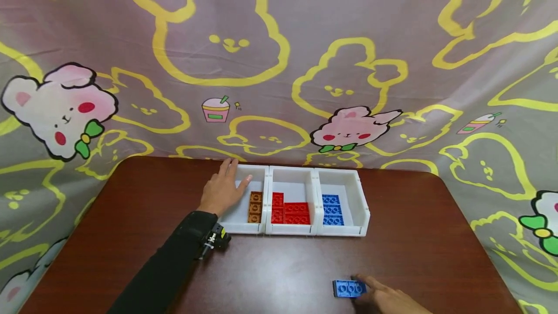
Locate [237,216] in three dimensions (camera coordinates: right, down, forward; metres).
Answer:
(-0.112, 0.163, 0.518)

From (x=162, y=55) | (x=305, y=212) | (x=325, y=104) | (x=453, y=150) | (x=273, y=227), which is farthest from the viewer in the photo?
(x=453, y=150)

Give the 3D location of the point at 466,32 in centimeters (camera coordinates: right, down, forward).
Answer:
(27.0, -20.3, 30.6)

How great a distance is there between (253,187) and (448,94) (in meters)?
0.504

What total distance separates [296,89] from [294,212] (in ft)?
1.098

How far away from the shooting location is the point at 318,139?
53.3 cm

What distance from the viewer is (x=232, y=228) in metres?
0.477

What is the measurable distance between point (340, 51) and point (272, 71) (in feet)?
0.372

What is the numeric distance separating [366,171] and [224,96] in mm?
519

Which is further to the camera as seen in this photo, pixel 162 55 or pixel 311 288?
pixel 311 288

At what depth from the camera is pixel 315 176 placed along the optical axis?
0.546 m

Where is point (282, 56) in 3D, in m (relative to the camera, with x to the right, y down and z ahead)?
(-0.001, -0.178, 0.331)

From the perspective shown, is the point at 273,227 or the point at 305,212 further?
the point at 305,212

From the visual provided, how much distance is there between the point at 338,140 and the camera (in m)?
0.534

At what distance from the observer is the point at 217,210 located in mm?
418

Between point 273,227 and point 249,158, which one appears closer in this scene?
point 273,227

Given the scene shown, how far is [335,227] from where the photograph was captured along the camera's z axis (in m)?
0.502

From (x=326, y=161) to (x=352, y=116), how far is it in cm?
23.2

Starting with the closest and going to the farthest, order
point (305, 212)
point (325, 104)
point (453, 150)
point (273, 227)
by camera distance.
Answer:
point (325, 104) < point (273, 227) < point (305, 212) < point (453, 150)

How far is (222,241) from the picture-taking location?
42.5 cm

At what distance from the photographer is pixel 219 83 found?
382mm

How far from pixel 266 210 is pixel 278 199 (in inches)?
3.23

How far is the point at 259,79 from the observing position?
0.372 metres
